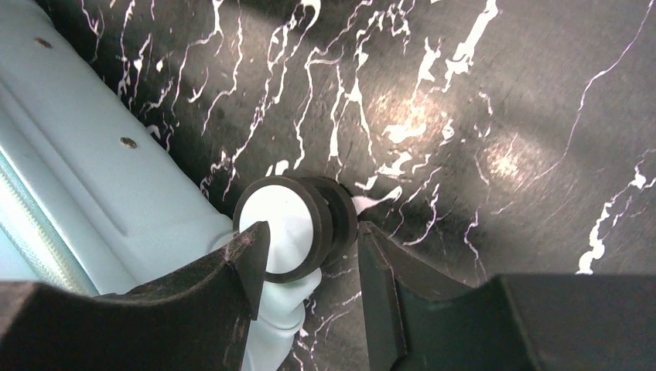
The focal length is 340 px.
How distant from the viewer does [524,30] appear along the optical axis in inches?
6.39

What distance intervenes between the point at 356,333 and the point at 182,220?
5.13 inches

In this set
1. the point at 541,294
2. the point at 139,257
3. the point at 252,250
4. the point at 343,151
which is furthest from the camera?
the point at 343,151

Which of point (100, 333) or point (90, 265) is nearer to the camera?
point (100, 333)

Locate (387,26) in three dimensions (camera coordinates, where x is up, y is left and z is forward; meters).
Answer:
(0.090, -0.033, 0.184)

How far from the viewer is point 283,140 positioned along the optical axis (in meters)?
0.216

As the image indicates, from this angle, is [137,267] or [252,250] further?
[137,267]

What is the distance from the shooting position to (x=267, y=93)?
215 millimetres

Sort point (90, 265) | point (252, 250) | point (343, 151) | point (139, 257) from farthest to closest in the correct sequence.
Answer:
point (343, 151) → point (139, 257) → point (90, 265) → point (252, 250)

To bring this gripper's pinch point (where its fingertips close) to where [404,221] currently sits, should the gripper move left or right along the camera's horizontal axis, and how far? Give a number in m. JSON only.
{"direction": "right", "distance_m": 0.052}

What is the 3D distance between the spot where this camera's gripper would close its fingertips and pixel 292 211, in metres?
0.013

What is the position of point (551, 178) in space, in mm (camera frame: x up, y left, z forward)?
(5, -112, 166)

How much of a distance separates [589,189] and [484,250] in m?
0.057

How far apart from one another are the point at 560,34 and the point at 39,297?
20.5 centimetres

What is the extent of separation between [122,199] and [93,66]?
149 mm

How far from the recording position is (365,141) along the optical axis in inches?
7.75

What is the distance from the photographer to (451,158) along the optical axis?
18.2 cm

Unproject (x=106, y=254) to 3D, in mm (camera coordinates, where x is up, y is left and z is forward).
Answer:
(-31, 105, 157)

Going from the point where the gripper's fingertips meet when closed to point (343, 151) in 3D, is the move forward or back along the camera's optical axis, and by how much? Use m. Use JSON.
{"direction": "forward", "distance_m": 0.053}

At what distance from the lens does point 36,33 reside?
0.769 ft

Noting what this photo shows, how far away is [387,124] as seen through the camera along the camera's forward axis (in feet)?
0.628

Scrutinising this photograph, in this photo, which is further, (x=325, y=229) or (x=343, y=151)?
(x=343, y=151)

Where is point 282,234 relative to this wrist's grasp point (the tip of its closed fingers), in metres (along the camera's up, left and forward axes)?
(-0.004, 0.013, 0.007)

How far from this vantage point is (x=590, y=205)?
0.162 meters

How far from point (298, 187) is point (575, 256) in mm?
143

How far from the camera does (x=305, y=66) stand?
0.204 meters

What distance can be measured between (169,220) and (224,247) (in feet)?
0.352
